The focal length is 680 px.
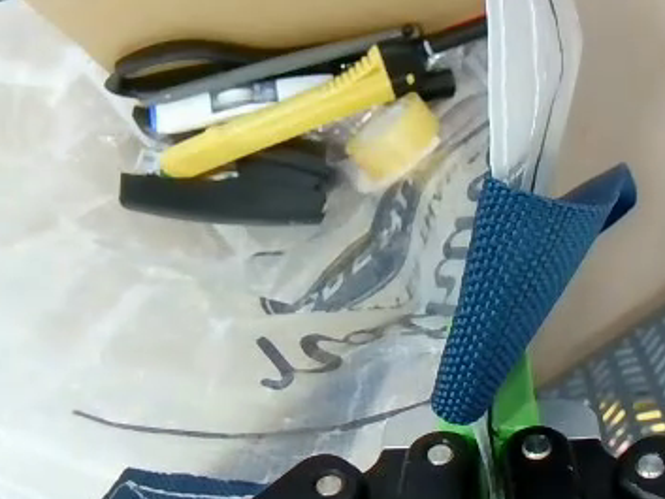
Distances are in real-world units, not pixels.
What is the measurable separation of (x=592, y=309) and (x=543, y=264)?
0.958 feet

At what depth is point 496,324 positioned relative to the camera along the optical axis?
0.367 ft

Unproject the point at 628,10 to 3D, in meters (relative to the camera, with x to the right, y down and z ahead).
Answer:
(0.159, -0.130, 0.330)

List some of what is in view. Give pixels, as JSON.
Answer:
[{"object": "yellow cutter", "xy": [285, 115]}]

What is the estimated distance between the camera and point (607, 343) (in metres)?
0.377

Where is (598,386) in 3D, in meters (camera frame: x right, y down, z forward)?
(0.140, 0.076, 0.343)

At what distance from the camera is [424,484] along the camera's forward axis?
100mm

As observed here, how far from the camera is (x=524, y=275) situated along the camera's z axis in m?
0.110

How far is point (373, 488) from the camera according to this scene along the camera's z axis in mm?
105

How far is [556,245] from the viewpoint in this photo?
110mm

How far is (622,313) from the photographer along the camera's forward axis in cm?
37.4

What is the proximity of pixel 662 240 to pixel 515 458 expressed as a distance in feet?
0.995

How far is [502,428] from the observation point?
0.381 feet
